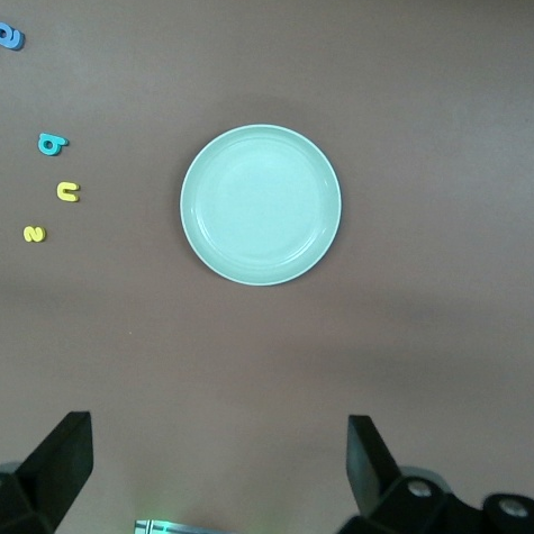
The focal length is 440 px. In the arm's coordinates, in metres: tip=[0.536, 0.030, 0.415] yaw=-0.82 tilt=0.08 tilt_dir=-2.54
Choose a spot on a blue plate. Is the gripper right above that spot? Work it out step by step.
Blue plate: at (261, 201)
Going straight down, the gripper lands at: (244, 249)
Gap right in the image ≈ 0.022 m
Gap up in the image ≈ 0.062 m
Image right, in the arm's axes = (cos(yaw), sin(yaw)) = (cos(-0.82), sin(-0.82)) = (0.682, -0.731)
Image up, in the arm's axes = (-sin(yaw), cos(yaw)) = (0.731, 0.682)
Move = gap right × image right + gap up × image up = 0.022 × (0.682, -0.731) + 0.062 × (0.731, 0.682) = (0.060, 0.026) m
New position = tip + move = (0.536, 0.030) + (0.060, 0.026) = (0.596, 0.056) m
Distance to move = √(0.060² + 0.026²) = 0.065 m
Lined up (within 0.02 m)? 0.065 ≥ 0.02, so no
